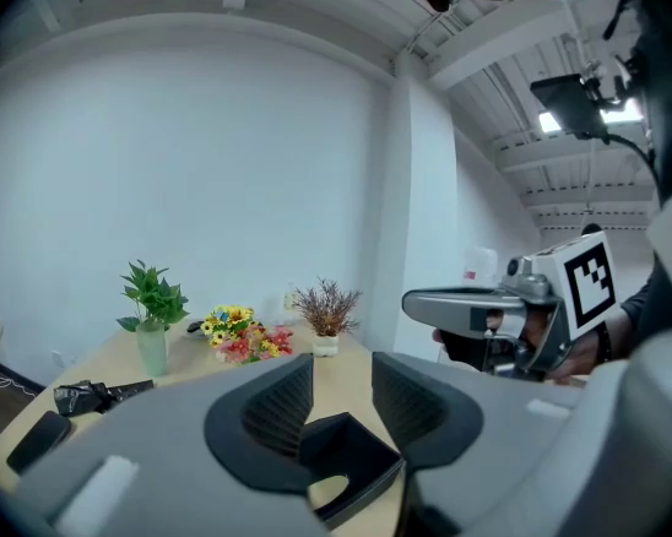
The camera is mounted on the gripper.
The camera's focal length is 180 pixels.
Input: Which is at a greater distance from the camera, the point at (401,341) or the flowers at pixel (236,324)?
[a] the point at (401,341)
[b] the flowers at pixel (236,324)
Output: [a] the point at (401,341)
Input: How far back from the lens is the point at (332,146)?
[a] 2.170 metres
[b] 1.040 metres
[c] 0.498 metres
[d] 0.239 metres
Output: [b] 1.040 metres
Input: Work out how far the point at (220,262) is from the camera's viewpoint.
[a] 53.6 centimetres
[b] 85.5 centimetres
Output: [b] 85.5 centimetres
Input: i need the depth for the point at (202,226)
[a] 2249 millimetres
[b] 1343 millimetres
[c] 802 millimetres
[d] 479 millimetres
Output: [c] 802 millimetres
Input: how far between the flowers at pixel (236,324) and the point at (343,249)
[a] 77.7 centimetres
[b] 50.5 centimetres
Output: [a] 77.7 centimetres
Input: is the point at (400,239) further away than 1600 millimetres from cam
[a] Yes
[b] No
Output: [b] No
